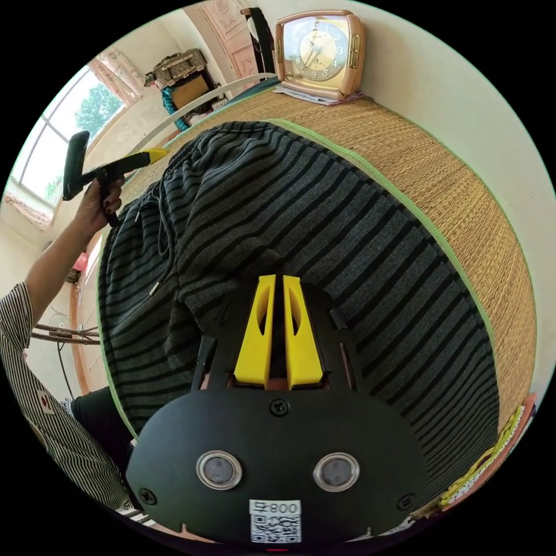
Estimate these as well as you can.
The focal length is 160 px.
Operator: What distance is the point at (405, 190) from the camera at?
Robot: 15.7 cm.
Operator: What distance is the point at (424, 258) from the camera at?
Robot: 12.2 cm.
Operator: What distance is the point at (208, 282) from the camera at?
Robot: 15.4 cm.
Operator: What distance is the point at (197, 208) from the camera at?
Robot: 17.6 cm.
Operator: What distance is the point at (154, 310) from the camera at?
Robot: 16.9 cm.
Operator: What distance is the point at (329, 277) from the camera at?
Robot: 14.7 cm.
Operator: What depth does the camera see the point at (399, 290) at?
Robot: 12.5 cm.
Operator: How long would a straight line from the point at (197, 208) to the point at (424, 258) be?
Robot: 26.2 cm.
